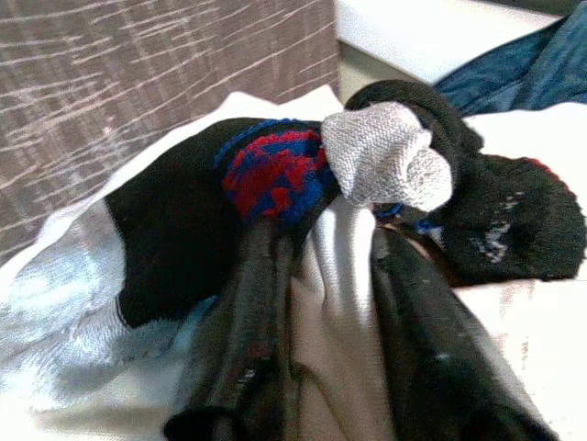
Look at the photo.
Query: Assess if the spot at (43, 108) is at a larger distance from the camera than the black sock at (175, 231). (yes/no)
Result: yes
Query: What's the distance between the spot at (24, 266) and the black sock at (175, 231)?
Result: around 50 millimetres
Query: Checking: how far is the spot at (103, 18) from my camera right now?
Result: around 215 millimetres
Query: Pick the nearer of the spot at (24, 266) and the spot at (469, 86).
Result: the spot at (24, 266)
